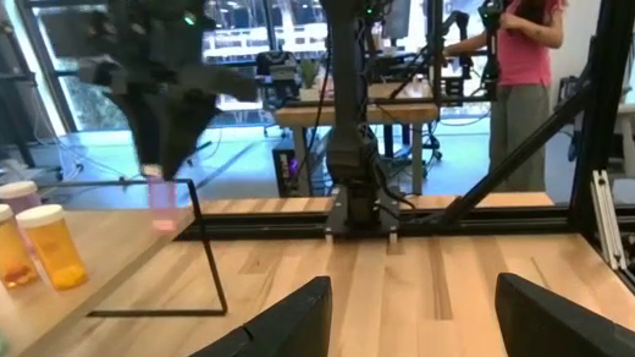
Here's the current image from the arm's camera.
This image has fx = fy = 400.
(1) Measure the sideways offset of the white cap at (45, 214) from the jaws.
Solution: Left by 248 millimetres.
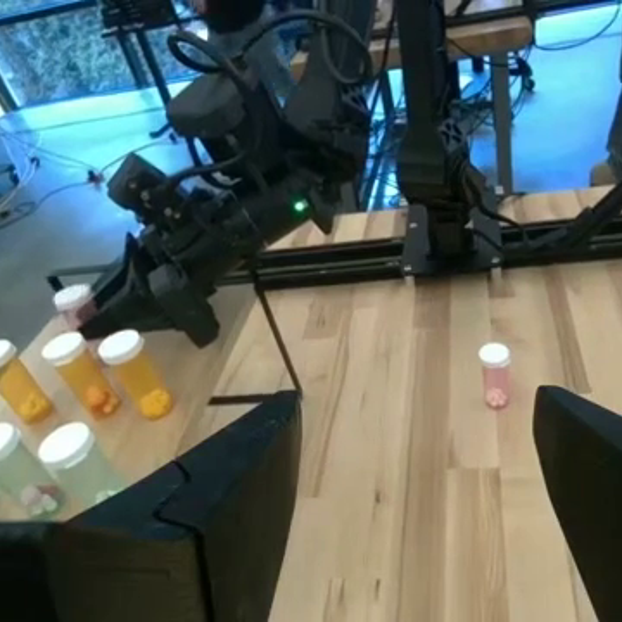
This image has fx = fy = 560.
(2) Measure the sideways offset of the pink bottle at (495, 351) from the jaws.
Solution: Right by 104 millimetres.
